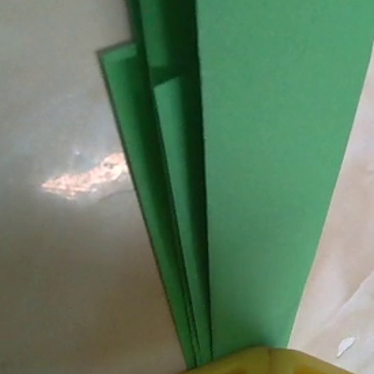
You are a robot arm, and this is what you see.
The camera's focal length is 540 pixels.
> Estimate how far from the lens the surface at (140,158) is.
[1] 6cm [2] 13cm
1
> Estimate the camera's range to the layered green paper at (274,55).
[1] 7cm [2] 16cm [3] 10cm [4] 4cm
1
> Along the viewing direction, how far away is the surface at (55,327)?
[1] 6cm [2] 4cm
1
> Please identify which of the surface at (60,260) and the surface at (347,139) is nearest the camera.
[1] the surface at (60,260) [2] the surface at (347,139)
1
> For the log: distance between the surface at (55,327) and the layered green paper at (274,55)?
[1] 2cm [2] 4cm [3] 9cm
2
> I want the one farther from the camera, the surface at (345,367) or the surface at (340,4).
[1] the surface at (345,367) [2] the surface at (340,4)
1
> At what distance from the camera does the surface at (158,352) appear?
[1] 8cm [2] 5cm
1
> Give me the direct distance from the surface at (60,260) to the surface at (347,139).
[1] 5cm [2] 1cm [3] 3cm
1
